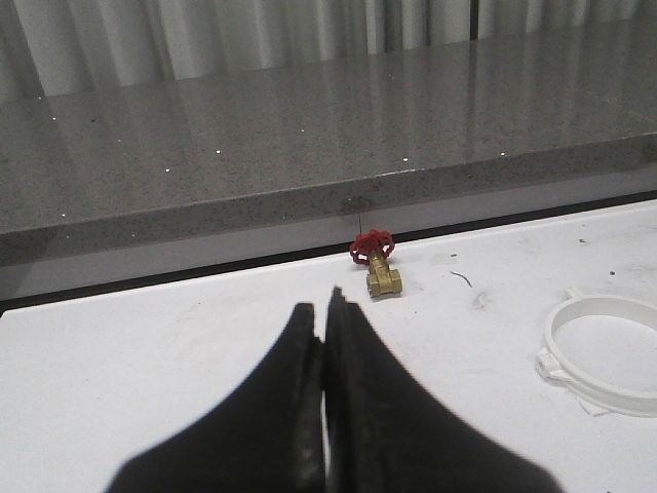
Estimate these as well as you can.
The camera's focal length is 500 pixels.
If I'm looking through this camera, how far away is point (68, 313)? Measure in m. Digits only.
0.565
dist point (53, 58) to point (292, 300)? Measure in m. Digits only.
0.842
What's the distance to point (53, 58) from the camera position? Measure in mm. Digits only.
1046
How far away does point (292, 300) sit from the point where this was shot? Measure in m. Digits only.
0.546
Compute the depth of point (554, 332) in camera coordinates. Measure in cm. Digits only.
46.2
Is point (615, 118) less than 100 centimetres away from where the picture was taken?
yes
